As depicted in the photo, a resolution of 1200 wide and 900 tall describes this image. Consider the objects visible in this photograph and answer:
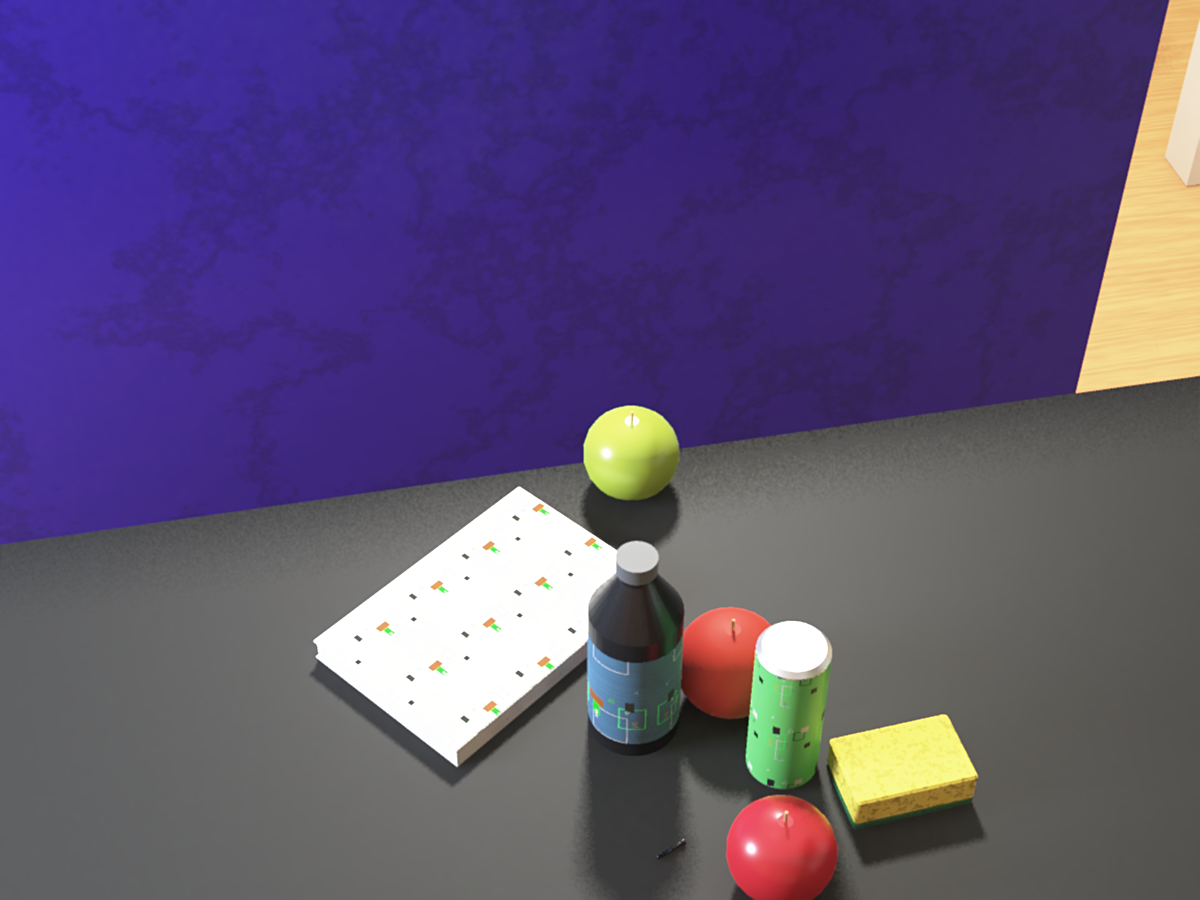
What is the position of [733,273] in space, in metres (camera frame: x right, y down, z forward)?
(0.135, -0.179, 1.884)

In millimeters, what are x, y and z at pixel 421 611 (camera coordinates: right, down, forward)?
(-141, 128, 1469)

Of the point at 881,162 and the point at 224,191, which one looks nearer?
the point at 224,191

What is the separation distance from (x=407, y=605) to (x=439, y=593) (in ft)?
0.09

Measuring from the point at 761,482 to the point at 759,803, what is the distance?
38.6cm

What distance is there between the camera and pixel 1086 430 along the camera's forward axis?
1.65 metres

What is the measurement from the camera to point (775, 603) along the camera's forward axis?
150.2 centimetres

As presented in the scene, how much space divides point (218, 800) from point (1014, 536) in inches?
26.82

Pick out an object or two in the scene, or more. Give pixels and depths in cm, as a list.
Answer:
- can (788, 704): 129.7 cm
- bottle (634, 655): 131.1 cm

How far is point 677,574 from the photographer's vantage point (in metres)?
1.52

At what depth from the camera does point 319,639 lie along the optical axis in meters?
1.45

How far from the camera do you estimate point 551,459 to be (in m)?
2.01

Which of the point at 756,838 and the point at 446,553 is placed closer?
the point at 756,838

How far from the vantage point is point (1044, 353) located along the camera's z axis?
2054 mm

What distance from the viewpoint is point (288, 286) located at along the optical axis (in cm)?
178.2

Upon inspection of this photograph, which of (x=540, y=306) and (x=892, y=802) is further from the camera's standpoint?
(x=540, y=306)

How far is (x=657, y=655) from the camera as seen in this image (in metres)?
1.32

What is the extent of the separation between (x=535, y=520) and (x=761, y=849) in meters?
0.39
